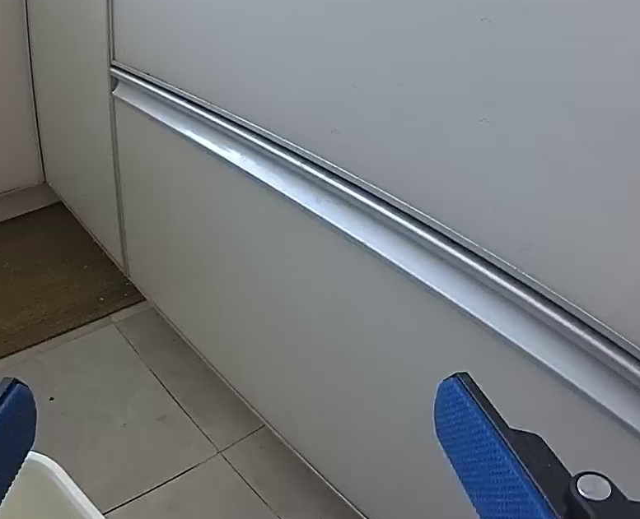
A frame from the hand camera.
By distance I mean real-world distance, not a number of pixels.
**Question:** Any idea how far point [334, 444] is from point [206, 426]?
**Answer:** 9.5 inches

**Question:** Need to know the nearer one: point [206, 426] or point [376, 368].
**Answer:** Point [376, 368]

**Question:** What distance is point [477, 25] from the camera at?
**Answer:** 9.5 inches

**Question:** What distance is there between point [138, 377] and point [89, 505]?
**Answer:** 17.0 inches

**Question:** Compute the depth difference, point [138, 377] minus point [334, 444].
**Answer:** 8.5 inches

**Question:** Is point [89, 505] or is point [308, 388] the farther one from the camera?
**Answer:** Point [308, 388]

